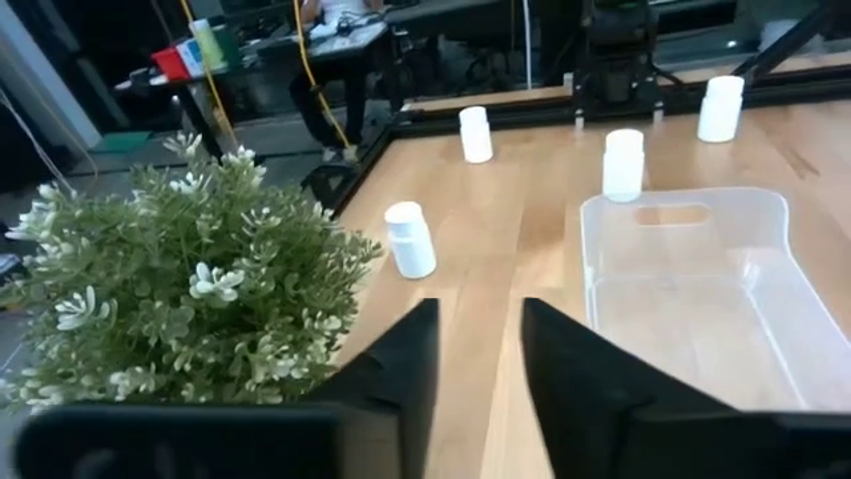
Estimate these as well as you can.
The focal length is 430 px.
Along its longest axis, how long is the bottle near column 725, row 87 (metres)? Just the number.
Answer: 0.078
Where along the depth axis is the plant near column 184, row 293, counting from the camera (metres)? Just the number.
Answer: 0.197
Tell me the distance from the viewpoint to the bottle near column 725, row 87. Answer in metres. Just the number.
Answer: 0.514
